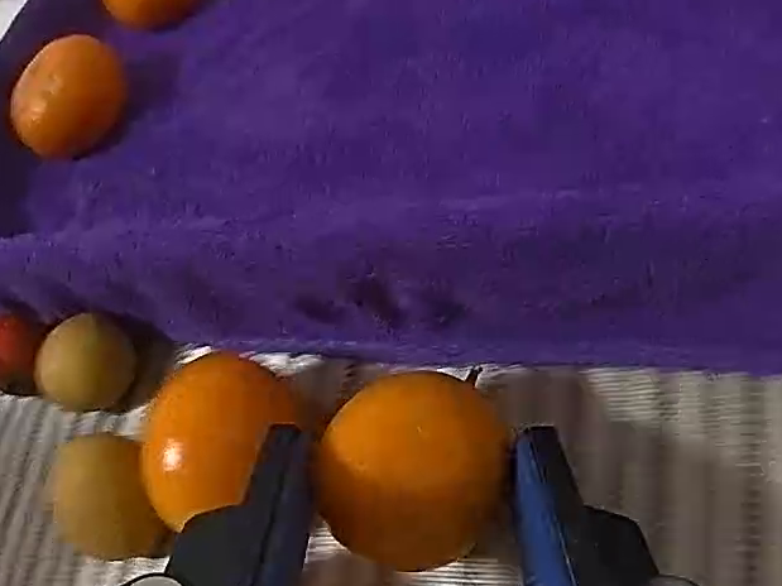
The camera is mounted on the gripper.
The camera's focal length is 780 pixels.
Next, the distance between the greenish-yellow fruit @ [105, 494] and the purple towel @ [588, 97]. Roughly is fine. Write numbers in words.
thirteen centimetres
I'm about to grab the orange @ [413, 466]. How wide is it? Roughly is fine. Write numbers in words.
three centimetres
Looking at this photo, what's the depth of the greenish-yellow fruit @ [105, 494]? Roughly is fine. Write numbers in words.
fourteen centimetres
